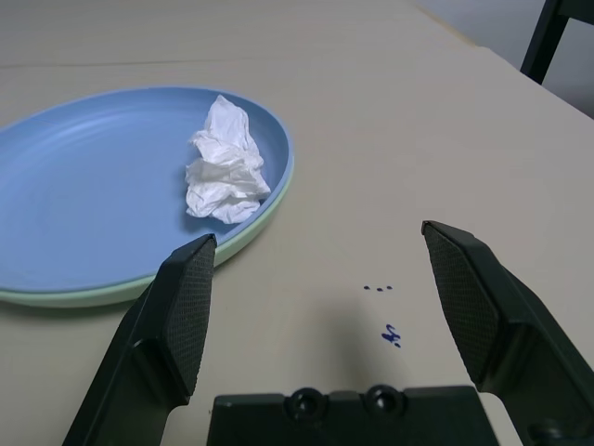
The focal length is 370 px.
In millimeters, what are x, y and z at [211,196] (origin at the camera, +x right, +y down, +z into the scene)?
(-44, -14, 198)

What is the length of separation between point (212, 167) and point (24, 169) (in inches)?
5.40

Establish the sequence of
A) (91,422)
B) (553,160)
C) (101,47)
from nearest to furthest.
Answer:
(91,422) → (553,160) → (101,47)

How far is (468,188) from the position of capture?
0.233 metres

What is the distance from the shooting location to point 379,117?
316 mm

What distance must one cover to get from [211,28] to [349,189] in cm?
45.9

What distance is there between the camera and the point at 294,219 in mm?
209

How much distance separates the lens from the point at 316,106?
33.6 centimetres

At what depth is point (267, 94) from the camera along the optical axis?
359mm

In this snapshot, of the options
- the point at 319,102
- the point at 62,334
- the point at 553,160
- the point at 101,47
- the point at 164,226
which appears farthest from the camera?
the point at 101,47

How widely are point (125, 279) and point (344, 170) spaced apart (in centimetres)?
15.6

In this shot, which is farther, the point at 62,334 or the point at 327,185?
the point at 327,185

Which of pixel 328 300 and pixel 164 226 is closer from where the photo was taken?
pixel 328 300

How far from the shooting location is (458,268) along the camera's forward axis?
3.96 inches

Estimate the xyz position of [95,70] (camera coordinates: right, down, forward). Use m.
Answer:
(-0.226, -0.176, 0.417)

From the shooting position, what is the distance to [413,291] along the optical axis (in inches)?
6.64

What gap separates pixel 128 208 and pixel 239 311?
0.105 m

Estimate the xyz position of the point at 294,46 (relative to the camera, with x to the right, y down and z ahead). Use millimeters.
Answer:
(4, -234, 485)

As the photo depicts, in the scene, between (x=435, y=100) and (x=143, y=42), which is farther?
(x=143, y=42)

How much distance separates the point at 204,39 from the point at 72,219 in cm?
39.6

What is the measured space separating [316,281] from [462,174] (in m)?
0.138

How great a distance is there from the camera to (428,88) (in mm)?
369

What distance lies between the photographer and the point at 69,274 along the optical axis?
17.9cm
